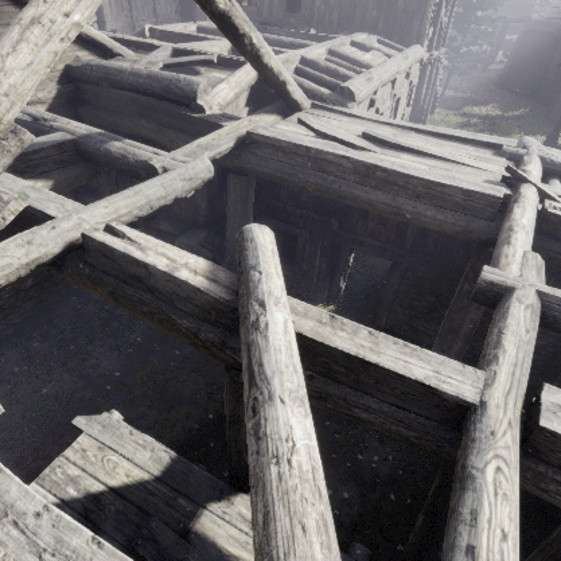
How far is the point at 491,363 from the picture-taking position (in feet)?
12.1

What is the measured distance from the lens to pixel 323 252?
11456 mm

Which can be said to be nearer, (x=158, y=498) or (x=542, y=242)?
(x=158, y=498)

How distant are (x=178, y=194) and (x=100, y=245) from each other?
1.77 meters

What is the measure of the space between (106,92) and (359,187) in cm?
568

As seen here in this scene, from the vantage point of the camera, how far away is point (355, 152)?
7182mm

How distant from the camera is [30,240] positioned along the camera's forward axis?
4.42 metres

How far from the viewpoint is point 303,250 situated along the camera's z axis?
38.3 ft

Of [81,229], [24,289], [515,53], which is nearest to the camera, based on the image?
[81,229]

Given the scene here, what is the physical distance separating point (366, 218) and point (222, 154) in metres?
4.37

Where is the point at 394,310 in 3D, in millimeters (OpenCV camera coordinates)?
(3056, 793, 11568)

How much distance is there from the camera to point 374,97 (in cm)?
1093

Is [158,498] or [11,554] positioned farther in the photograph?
[158,498]

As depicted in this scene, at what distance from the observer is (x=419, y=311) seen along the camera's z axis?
36.7ft

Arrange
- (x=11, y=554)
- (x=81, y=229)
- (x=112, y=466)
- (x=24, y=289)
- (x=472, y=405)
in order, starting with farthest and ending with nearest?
1. (x=24, y=289)
2. (x=112, y=466)
3. (x=81, y=229)
4. (x=472, y=405)
5. (x=11, y=554)

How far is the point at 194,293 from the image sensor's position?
4.26 m

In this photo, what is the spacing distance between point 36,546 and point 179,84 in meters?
7.95

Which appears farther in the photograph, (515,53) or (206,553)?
(515,53)

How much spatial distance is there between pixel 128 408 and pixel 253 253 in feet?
20.9

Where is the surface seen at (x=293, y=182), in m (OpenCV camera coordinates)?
(0.24, -1.76, 7.71)

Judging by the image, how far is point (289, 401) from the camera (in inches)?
107

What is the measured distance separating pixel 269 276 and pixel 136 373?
7.40m

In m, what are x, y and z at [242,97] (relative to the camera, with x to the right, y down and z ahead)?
(-0.84, -4.08, 9.59)
